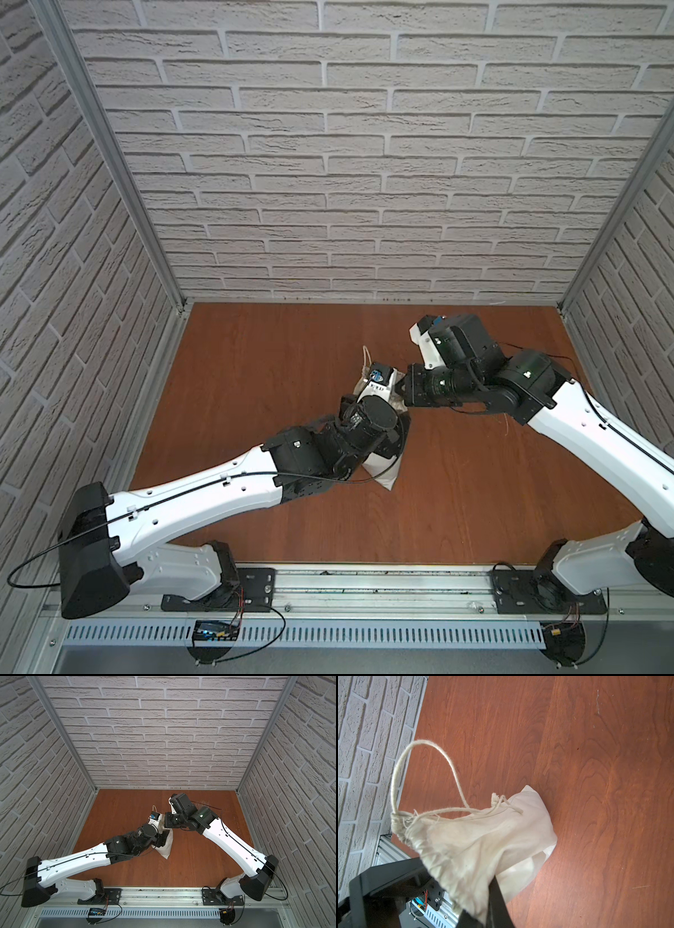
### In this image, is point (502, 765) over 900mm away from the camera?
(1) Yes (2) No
(2) No

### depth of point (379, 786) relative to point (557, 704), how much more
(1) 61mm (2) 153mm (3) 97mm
(2) 153mm

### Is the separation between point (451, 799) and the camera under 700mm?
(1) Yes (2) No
(1) Yes

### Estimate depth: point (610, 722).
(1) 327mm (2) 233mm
(1) 327mm

